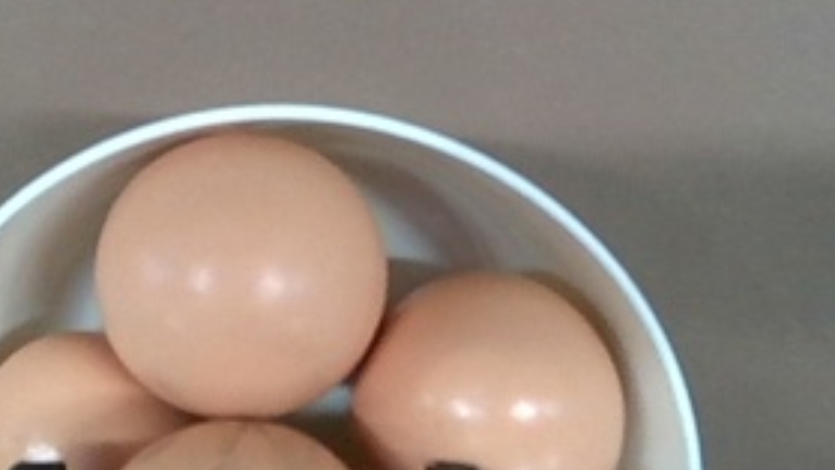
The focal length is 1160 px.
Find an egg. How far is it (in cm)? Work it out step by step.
Pixel: (240, 249)
Endpoints: (97, 273), (384, 273)
Span in pixels = 384 - 97 = 287 px
Real span ≈ 3.9 cm
Depth = focal length × real span / span in pixels = 1160 × 3.9 / 287 = 15.8 cm
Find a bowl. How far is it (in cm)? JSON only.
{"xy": [453, 208], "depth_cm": 19.2}
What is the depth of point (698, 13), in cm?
19.6
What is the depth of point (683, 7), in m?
0.196
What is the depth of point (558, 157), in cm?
20.0
